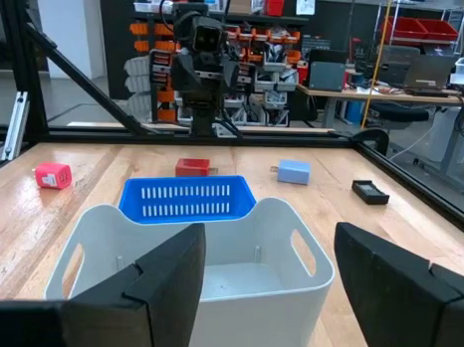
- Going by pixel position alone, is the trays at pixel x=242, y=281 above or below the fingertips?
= below
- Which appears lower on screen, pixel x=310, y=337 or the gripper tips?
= pixel x=310, y=337
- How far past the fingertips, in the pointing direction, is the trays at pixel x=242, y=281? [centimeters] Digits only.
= 17.1
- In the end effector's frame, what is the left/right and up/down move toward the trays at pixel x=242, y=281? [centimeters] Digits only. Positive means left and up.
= +0.7, -15.3
